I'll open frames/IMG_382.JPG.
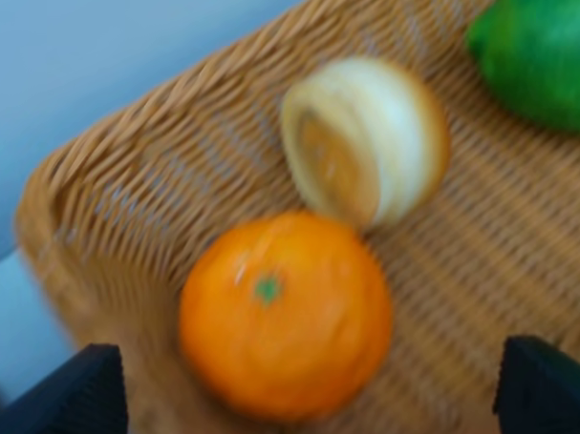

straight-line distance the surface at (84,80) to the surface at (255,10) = 4 inches
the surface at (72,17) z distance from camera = 10 inches
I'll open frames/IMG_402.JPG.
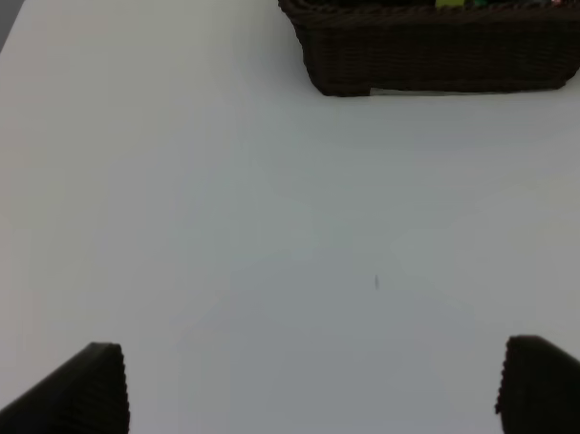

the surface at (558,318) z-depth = 16 inches
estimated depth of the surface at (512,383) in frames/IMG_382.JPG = 5 inches
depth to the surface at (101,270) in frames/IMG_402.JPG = 17 inches
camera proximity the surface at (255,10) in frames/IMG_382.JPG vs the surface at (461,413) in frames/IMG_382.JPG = The surface at (461,413) in frames/IMG_382.JPG
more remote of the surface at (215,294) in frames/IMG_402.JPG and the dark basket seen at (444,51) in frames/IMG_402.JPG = The dark basket seen at (444,51) in frames/IMG_402.JPG
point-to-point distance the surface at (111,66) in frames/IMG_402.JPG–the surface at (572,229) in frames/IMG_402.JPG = 17 inches
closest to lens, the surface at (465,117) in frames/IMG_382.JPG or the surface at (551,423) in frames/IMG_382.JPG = The surface at (551,423) in frames/IMG_382.JPG
